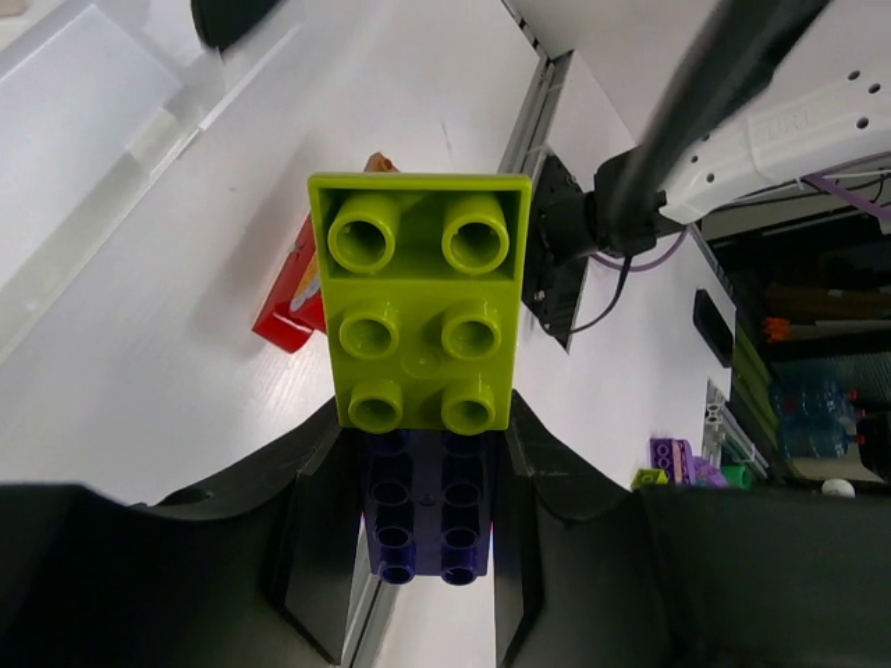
Q1. Look at the purple lego at 670,452. Is the lime green lego at 422,251 closer to the camera than that, or farther?
A1. closer

Q2. To place the purple lego at 670,452 at the lime green lego at 422,251, would a person move it down or up in the picture?
A2. up

Q3. For a robot that picked up the purple lego at 670,452, which way would it carry it to reach the lime green lego at 422,251, left or right in the frame?
A3. left

Q4. Is the lime green lego at 422,251 small enough across to fit between gripper fingers set to 6 centimetres? Write 1 for yes and 0 for no.
A4. 1

